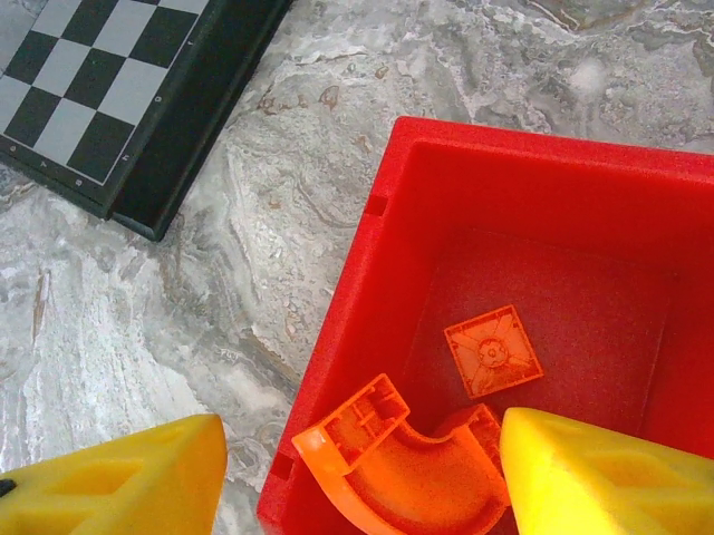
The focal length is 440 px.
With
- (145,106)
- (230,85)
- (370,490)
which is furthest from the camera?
(230,85)

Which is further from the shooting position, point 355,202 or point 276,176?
point 276,176

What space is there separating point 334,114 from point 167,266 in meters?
0.141

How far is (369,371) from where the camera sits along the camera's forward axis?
6.46 inches

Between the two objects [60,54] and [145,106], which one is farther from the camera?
[60,54]

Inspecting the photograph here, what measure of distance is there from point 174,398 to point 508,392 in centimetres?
18.2

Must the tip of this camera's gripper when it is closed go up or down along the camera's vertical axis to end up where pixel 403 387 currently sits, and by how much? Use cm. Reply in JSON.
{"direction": "down", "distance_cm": 2.0}

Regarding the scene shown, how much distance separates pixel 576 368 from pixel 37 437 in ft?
1.040

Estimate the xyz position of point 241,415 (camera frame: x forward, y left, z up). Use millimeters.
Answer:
(231, 62, -78)

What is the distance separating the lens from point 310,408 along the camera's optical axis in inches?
5.34

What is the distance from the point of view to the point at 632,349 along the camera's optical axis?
6.81 inches

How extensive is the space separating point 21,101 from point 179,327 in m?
0.207

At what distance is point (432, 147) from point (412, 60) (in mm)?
133

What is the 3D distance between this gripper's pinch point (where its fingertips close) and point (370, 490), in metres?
0.043

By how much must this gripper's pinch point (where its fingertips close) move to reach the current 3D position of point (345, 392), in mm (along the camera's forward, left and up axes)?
(54, 6, -7)

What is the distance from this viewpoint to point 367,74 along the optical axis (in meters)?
0.261

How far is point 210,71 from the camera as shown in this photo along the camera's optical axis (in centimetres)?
26.9

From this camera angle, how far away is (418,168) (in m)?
0.154

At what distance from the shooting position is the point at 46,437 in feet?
0.894

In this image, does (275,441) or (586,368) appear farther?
(275,441)

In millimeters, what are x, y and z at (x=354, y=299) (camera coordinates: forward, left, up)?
(142, 1, -10)

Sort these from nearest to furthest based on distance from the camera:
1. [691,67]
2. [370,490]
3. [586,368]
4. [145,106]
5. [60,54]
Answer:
[370,490], [586,368], [691,67], [145,106], [60,54]

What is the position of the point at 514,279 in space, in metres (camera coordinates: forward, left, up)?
(0.198, -0.071, -0.005)

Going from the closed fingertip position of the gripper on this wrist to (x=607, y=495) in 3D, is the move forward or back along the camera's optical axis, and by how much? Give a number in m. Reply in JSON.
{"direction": "back", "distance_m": 0.035}

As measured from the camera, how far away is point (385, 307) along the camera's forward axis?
6.37 inches

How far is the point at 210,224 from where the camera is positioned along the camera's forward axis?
272mm

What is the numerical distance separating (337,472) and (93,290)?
0.247 metres
